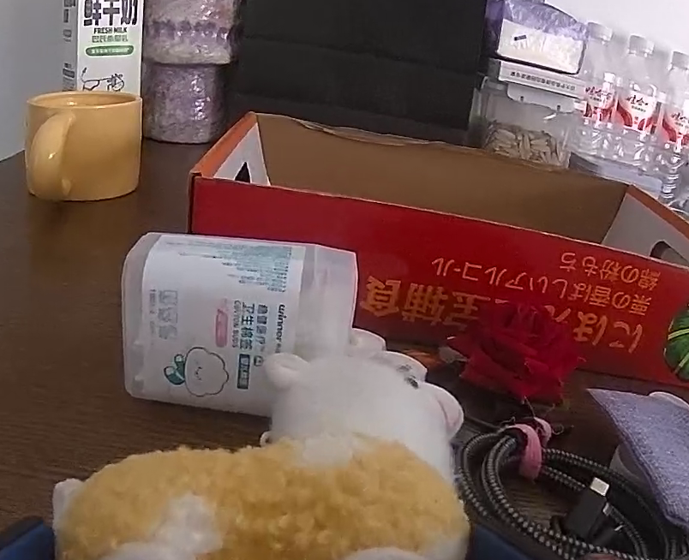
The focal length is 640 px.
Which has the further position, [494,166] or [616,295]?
[494,166]

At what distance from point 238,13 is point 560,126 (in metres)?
0.372

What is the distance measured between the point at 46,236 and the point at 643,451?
36.8 centimetres

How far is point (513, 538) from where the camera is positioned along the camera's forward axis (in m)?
0.118

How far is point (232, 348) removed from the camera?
0.226 m

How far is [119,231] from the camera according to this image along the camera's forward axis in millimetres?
417

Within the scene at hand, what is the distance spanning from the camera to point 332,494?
0.125 m

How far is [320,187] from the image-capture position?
0.519 meters

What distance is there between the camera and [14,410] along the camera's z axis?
223 mm

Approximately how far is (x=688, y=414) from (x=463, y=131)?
18.62 inches

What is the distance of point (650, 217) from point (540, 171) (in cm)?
9.9

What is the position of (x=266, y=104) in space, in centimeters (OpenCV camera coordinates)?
(-8.1, -19.4, 68.5)

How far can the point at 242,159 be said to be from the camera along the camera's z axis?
0.417 metres

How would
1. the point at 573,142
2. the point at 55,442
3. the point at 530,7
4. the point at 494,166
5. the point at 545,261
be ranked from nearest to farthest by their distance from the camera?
the point at 55,442
the point at 545,261
the point at 494,166
the point at 530,7
the point at 573,142

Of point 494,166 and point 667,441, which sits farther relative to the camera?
point 494,166

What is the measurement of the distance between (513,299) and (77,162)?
1.080ft

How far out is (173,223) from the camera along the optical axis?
442mm

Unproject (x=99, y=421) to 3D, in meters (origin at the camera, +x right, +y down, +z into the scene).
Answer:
(-0.093, 0.053, 0.227)

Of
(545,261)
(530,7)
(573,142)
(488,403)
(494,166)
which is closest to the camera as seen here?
(488,403)

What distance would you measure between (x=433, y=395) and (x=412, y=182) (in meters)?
0.344

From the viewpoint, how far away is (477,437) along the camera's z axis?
8.63 inches

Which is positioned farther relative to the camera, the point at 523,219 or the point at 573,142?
the point at 573,142

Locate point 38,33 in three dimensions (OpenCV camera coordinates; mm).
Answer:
(-394, -344, 745)
